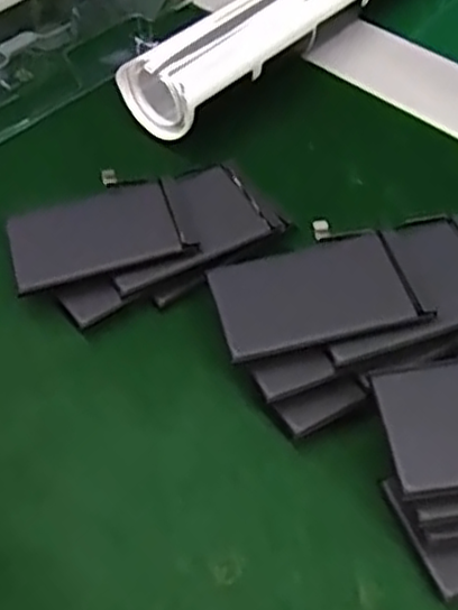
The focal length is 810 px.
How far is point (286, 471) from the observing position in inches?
8.88

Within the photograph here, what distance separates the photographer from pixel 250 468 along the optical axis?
8.91 inches

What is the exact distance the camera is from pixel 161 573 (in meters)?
0.209

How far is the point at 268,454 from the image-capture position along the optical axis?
0.751 ft

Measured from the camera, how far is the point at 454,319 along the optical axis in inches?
9.08

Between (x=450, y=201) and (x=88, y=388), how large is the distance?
149 mm

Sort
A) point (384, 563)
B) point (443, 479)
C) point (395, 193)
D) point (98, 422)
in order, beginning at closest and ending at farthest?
point (443, 479), point (384, 563), point (98, 422), point (395, 193)

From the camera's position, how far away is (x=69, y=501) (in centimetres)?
22.3

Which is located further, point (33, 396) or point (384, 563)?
point (33, 396)

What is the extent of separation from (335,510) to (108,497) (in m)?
0.061

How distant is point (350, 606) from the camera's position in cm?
20.3

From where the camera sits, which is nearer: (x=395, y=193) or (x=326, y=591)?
(x=326, y=591)

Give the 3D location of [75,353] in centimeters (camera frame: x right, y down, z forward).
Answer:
(-4.7, 1.5, 24.9)

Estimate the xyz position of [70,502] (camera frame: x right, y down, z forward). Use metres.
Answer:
(-0.043, 0.054, 0.222)

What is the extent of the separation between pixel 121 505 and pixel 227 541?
30mm

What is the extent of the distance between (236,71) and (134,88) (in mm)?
40

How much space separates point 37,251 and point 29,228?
0.035ft

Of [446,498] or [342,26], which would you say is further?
[342,26]

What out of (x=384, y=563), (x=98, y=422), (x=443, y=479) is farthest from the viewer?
(x=98, y=422)

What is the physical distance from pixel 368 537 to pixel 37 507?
3.48 inches

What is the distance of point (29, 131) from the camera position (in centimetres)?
31.9

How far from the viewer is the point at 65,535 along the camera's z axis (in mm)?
217

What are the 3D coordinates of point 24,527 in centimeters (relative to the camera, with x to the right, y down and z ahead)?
(-5.5, 6.0, 21.9)
